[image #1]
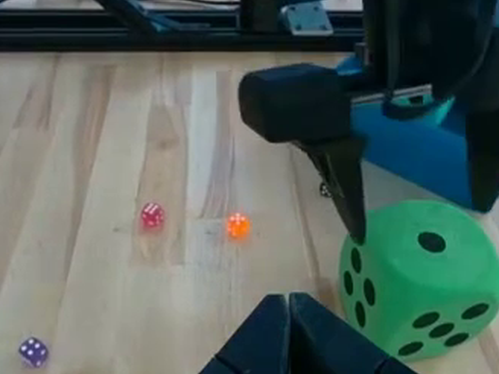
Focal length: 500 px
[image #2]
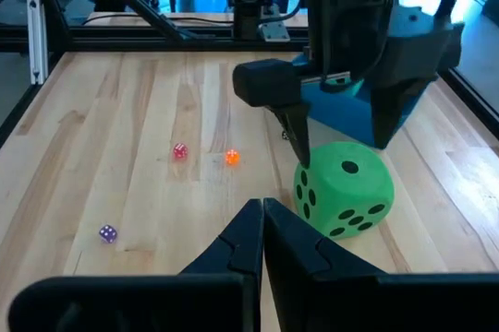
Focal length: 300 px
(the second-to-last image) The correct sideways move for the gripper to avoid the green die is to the left.
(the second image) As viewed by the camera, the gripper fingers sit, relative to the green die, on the left.
